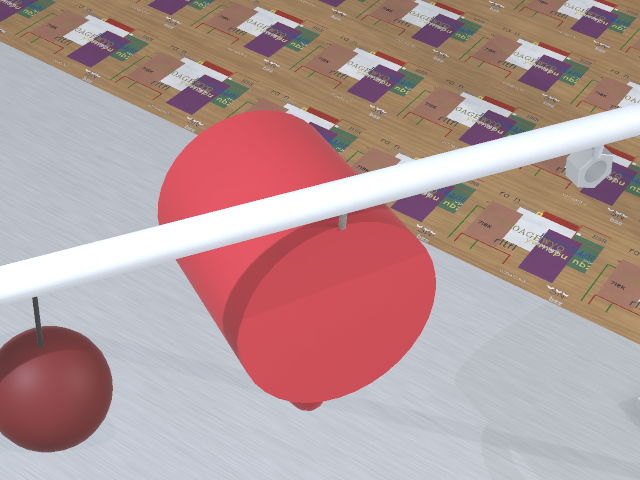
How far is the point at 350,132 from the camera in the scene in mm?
2307

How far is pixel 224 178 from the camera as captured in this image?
472 millimetres

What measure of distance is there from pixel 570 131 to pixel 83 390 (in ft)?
0.65

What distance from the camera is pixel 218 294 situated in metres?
0.45

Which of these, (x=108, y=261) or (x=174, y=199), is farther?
(x=174, y=199)

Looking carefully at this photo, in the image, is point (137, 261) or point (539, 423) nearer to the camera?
point (137, 261)

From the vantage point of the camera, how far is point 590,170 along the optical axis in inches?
19.14

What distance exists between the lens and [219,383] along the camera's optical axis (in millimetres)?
787

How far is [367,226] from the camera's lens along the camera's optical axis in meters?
0.44

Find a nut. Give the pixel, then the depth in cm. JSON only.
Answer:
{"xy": [588, 167], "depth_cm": 47.5}

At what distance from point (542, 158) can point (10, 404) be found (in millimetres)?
207

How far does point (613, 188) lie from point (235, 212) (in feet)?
6.28

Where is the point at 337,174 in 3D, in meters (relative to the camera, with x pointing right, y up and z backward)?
(0.007, 0.025, -0.467)

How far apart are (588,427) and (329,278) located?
15.36 inches

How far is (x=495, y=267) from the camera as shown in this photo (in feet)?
6.73

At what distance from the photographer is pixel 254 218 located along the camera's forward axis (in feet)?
1.33

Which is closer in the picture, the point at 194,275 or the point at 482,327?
the point at 194,275

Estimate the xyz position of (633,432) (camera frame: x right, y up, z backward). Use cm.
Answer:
(19.9, -12.2, -77.9)
